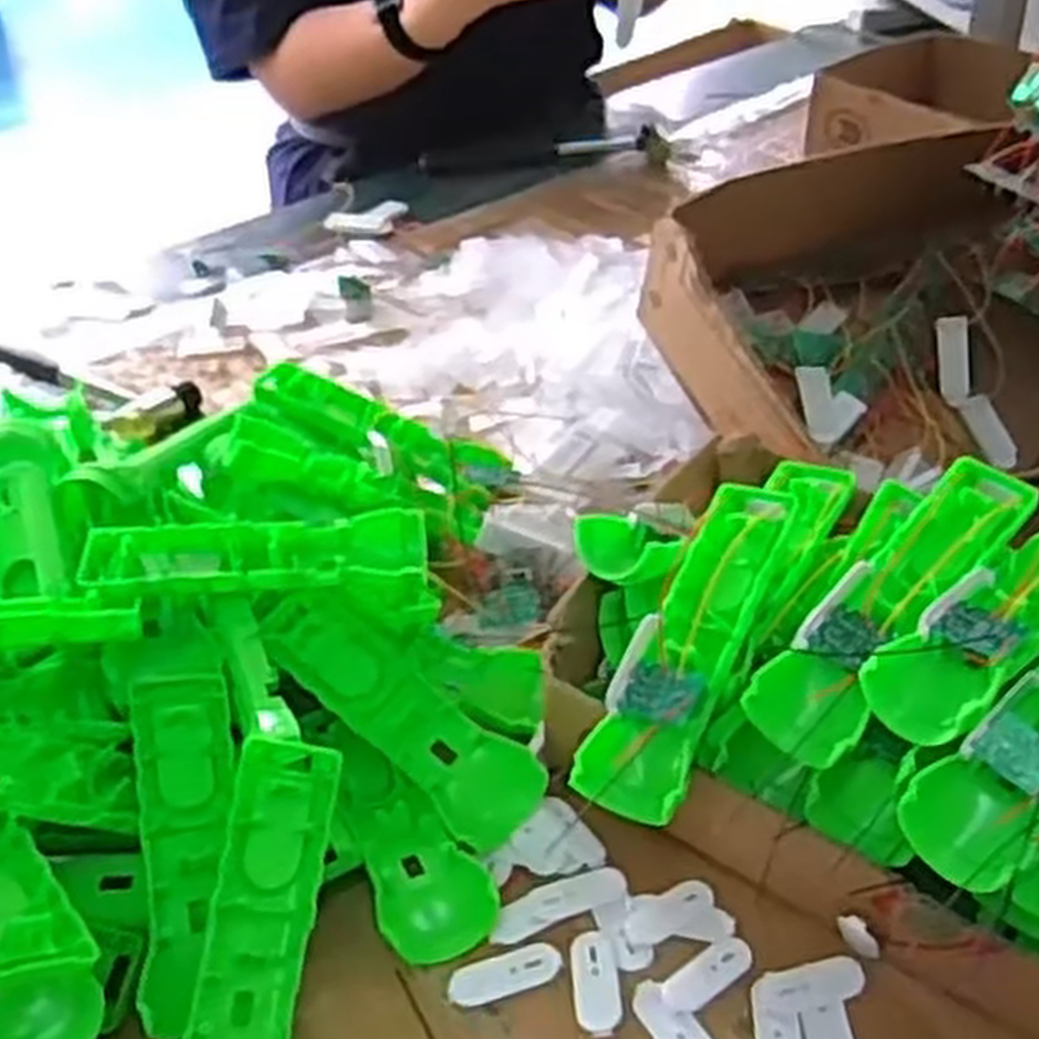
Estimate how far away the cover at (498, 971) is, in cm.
54.8
